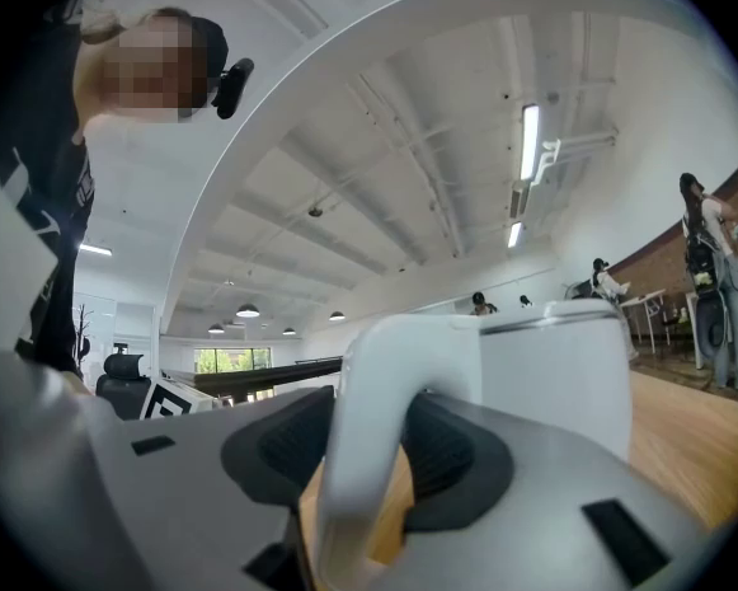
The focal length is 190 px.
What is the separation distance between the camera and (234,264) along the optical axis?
458.4cm

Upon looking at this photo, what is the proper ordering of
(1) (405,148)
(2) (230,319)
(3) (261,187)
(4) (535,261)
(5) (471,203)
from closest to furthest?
(1) (405,148) → (3) (261,187) → (5) (471,203) → (4) (535,261) → (2) (230,319)

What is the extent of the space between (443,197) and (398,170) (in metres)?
1.07

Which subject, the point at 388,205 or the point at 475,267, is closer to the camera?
the point at 388,205

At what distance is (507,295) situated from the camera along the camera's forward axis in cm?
492.3

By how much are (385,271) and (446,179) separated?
4.15m

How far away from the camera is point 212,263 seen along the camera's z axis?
429.1 cm

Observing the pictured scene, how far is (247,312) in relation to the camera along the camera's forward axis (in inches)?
160.94

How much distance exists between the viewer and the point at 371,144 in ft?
7.67

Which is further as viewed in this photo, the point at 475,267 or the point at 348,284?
the point at 348,284

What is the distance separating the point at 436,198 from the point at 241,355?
26.935ft

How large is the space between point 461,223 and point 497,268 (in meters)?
2.09

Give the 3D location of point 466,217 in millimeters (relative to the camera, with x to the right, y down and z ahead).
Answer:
(2367, -1880, 4140)

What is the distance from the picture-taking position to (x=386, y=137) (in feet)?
6.78

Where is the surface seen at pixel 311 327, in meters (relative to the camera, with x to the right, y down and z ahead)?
(-2.645, 1.473, 8.591)

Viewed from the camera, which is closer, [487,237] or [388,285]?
[487,237]

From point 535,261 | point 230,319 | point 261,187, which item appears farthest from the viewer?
point 230,319

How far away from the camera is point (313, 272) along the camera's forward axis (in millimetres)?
6055

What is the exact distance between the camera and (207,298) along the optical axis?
532.5 centimetres

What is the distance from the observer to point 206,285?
15.997 feet

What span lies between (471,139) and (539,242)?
14.129 feet

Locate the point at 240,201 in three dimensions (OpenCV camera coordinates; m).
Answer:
(-2.354, -1.718, 2.917)

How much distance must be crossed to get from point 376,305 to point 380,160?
16.596 ft
